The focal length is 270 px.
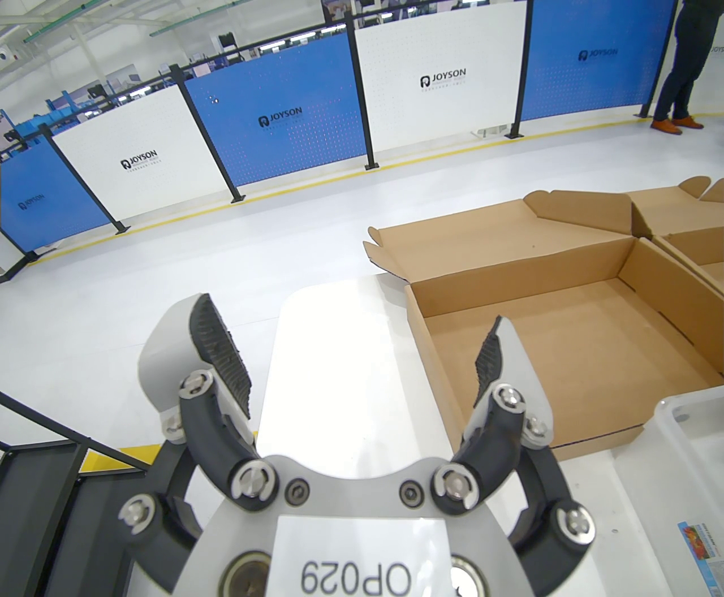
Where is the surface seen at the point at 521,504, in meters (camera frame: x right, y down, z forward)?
(0.144, 0.171, 0.219)

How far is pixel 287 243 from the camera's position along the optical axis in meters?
1.827

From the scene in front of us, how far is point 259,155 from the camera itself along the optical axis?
89.88 inches

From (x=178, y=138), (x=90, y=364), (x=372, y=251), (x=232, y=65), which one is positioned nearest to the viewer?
(x=372, y=251)

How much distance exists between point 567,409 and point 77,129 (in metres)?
3.050

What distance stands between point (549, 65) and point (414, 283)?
2943 millimetres

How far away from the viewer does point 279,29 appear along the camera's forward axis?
2.998m

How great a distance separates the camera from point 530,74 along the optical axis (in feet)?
6.695

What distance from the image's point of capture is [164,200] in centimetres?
231.0

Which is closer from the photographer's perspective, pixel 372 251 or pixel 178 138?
pixel 372 251

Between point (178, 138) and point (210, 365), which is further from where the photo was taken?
point (178, 138)

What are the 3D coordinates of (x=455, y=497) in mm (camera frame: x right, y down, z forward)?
(22, 41, 56)

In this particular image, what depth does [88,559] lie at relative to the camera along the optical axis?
2.149 feet

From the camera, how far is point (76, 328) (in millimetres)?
1586

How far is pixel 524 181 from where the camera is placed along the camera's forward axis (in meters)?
1.843

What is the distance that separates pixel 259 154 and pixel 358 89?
958 mm

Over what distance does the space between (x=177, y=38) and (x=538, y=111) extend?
3995 millimetres

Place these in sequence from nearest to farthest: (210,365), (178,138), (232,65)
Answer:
(210,365)
(232,65)
(178,138)

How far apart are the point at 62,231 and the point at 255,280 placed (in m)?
2.246

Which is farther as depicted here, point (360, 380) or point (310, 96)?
point (310, 96)

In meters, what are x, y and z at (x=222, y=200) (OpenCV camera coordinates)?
(-1.204, -0.961, 2.468)

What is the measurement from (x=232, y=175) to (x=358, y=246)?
1515 mm

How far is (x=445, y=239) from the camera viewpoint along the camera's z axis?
1.549 ft
